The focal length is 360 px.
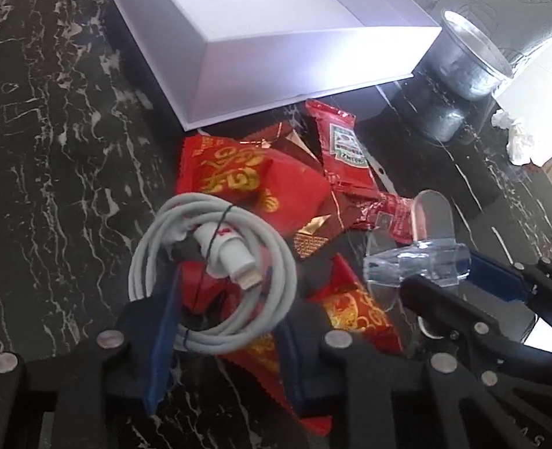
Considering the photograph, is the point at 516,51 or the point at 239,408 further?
the point at 516,51

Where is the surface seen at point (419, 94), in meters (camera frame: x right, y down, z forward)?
(0.131, -0.110, 0.282)

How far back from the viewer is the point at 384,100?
258 mm

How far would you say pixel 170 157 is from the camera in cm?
17.3

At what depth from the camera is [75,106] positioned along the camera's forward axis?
0.16 m

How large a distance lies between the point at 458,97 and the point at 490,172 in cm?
9.1

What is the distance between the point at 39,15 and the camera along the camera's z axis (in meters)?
0.18

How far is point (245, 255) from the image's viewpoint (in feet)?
0.34

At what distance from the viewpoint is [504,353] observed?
0.361ft

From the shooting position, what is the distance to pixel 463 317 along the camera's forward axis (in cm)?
13.9

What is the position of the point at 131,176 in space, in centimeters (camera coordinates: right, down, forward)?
(-7.0, -2.2, 16.1)

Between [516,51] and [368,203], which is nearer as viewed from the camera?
[368,203]

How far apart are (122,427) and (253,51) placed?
177 mm

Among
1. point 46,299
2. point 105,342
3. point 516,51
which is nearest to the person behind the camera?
point 105,342

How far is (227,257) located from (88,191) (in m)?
0.09

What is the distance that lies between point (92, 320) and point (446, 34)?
344 millimetres

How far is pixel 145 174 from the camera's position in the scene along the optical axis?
6.46 inches
